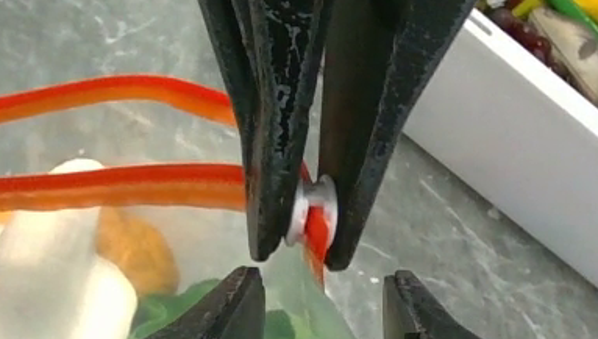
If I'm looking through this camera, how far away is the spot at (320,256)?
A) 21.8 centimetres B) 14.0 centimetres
B
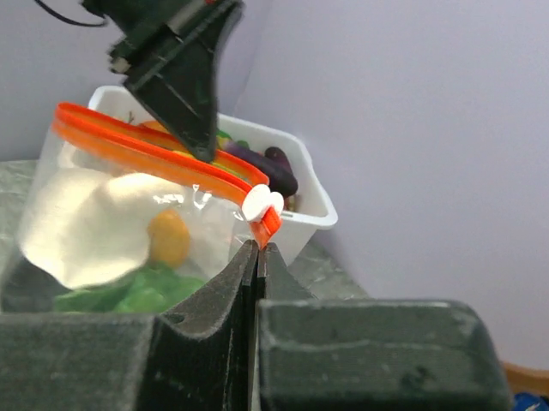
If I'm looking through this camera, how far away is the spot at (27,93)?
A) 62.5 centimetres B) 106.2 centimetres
A
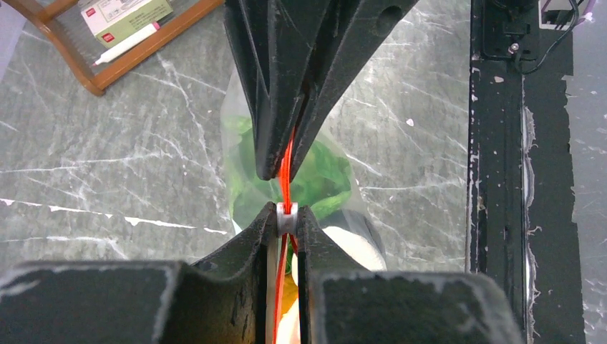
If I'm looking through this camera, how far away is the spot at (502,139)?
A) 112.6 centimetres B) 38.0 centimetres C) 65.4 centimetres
B
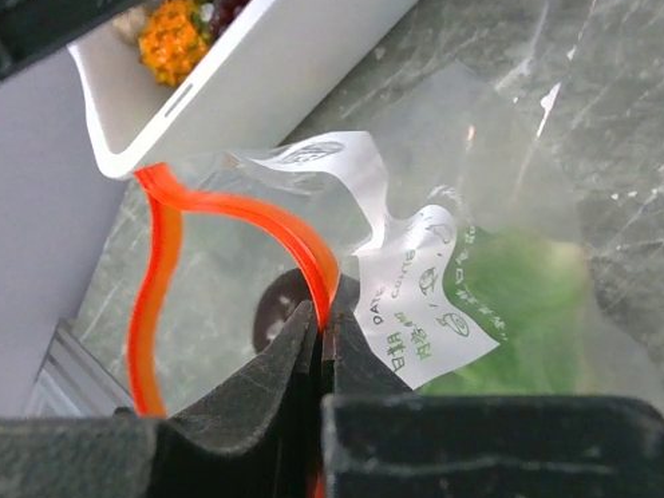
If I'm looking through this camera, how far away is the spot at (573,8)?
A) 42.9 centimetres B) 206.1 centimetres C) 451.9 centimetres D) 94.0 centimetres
A
